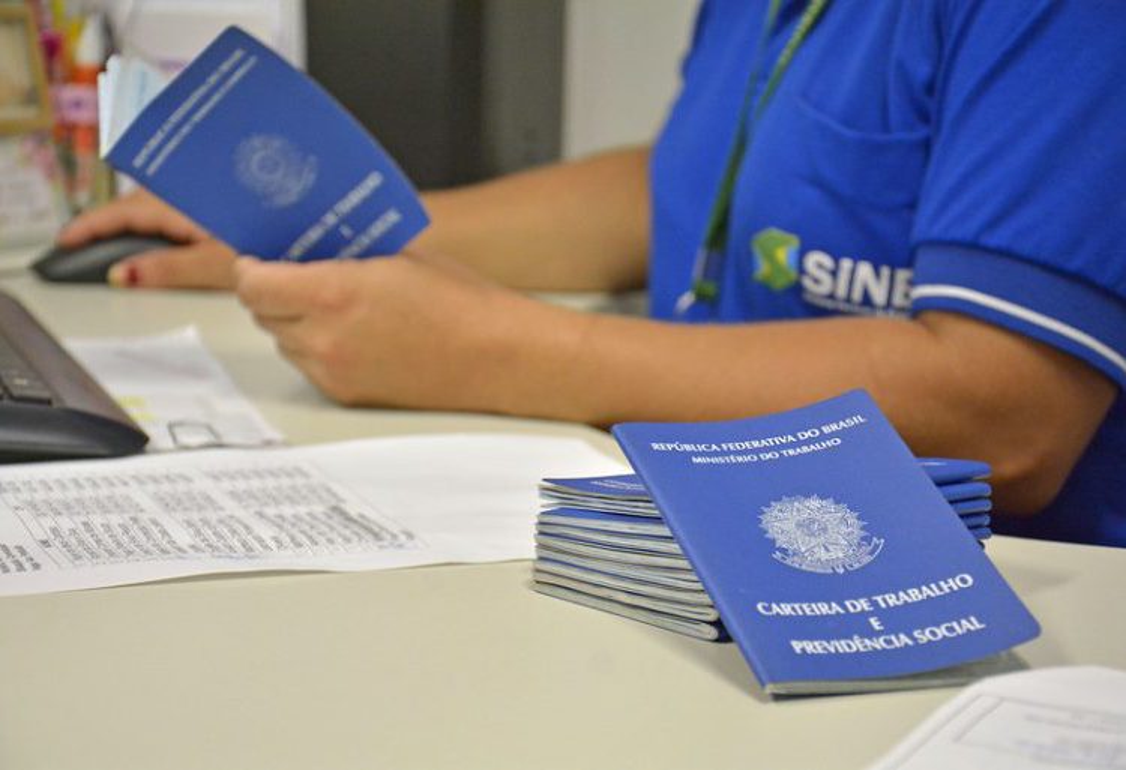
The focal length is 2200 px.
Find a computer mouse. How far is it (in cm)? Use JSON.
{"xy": [93, 257], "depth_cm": 139.9}
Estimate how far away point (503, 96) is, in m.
1.571
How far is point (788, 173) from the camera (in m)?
1.119
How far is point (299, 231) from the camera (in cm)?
110.2
